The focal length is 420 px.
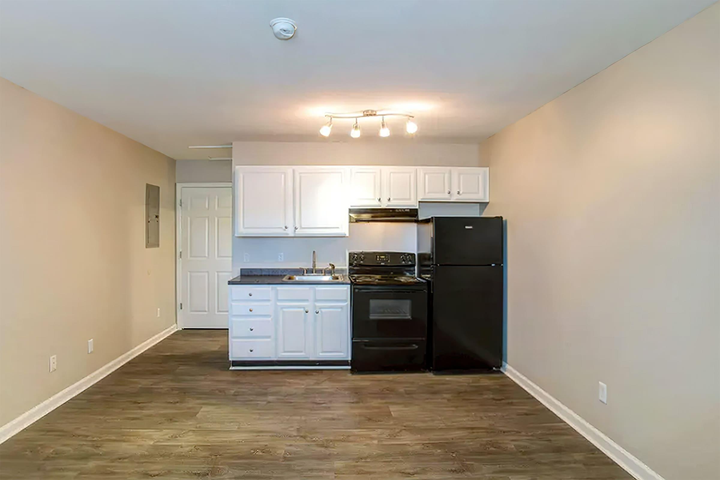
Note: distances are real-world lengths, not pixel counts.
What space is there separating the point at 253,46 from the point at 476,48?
119cm

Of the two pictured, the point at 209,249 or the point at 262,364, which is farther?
the point at 209,249

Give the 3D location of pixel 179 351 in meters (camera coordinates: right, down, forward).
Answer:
(-2.05, 1.26, 4.72)

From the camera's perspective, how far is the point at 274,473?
2.37 metres

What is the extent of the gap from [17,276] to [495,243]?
12.5 ft

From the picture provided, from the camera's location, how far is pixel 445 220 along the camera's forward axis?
157 inches

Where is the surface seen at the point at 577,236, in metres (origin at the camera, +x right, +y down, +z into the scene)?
(1.49, -0.03, 2.85)

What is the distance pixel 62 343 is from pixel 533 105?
13.6 ft

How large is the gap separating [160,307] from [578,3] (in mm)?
5229

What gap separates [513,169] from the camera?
3.86 m

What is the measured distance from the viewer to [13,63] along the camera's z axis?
7.97 ft

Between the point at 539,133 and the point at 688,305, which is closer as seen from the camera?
the point at 688,305

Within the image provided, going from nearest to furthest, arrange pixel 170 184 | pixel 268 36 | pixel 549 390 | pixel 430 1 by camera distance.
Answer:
pixel 430 1
pixel 268 36
pixel 549 390
pixel 170 184

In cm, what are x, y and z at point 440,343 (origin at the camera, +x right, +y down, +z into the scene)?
(77, 99, 400)

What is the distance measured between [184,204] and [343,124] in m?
3.00

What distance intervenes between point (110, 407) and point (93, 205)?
1742mm

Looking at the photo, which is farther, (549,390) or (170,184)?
(170,184)

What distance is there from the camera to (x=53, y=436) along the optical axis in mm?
2754

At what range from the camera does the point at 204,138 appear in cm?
440

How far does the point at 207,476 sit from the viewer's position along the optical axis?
2.33m

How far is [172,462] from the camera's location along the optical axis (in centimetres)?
247

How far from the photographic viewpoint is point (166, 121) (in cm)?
372

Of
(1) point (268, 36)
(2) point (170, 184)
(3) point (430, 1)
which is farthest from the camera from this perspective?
(2) point (170, 184)
